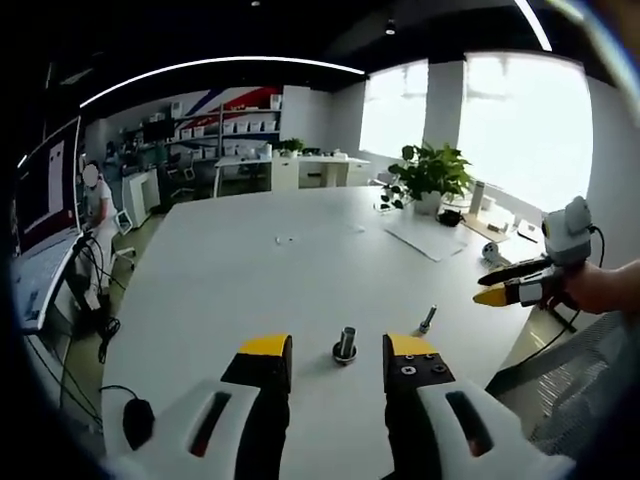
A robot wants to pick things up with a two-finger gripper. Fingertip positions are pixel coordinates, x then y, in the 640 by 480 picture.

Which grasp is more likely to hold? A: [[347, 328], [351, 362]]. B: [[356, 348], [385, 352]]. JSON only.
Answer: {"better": "A", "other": "finger_hits_object"}

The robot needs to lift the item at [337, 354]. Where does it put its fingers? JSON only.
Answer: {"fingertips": [[329, 335], [364, 354]]}

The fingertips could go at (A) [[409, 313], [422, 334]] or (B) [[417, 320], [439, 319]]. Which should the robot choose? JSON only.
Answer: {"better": "B", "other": "misses"}

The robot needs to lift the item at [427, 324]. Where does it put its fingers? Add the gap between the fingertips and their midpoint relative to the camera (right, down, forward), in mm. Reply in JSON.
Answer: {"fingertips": [[421, 310], [436, 329]], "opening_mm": 51, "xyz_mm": [165, 134, 329]}

